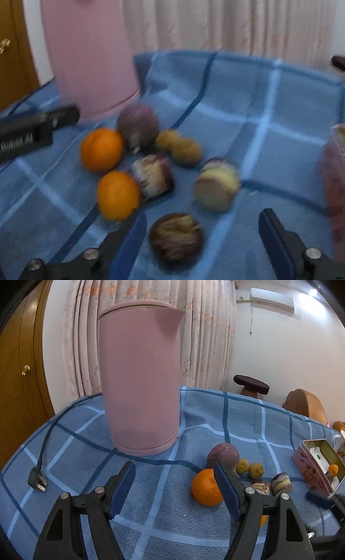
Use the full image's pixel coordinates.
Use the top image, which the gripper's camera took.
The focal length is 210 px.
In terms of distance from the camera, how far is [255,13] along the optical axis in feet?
3.760

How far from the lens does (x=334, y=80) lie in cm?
23.2

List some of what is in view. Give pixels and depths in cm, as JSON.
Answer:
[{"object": "pink tin box", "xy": [337, 189], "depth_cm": 13.0}, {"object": "purple fruit", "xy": [138, 124], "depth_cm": 21.3}, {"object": "blue checked cloth", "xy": [241, 117], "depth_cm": 26.9}]

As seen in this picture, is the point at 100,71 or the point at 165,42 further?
the point at 165,42

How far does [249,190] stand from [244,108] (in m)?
0.146

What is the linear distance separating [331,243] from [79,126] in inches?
13.72

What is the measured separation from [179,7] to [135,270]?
120.9 centimetres

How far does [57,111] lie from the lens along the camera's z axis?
158mm

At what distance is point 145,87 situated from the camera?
0.365 meters

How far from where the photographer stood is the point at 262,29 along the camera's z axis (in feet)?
4.011

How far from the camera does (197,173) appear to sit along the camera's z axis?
19.8cm

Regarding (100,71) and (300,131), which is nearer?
(300,131)

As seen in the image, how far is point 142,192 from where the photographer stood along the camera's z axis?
163 millimetres

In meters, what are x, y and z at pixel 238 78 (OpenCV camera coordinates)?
(0.096, -0.095, 0.293)

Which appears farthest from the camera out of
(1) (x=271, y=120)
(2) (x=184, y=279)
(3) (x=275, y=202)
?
(1) (x=271, y=120)

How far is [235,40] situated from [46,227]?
138.2 cm

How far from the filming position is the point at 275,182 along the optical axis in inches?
6.68

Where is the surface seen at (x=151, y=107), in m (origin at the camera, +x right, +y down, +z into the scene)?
(-0.023, -0.035, 0.227)
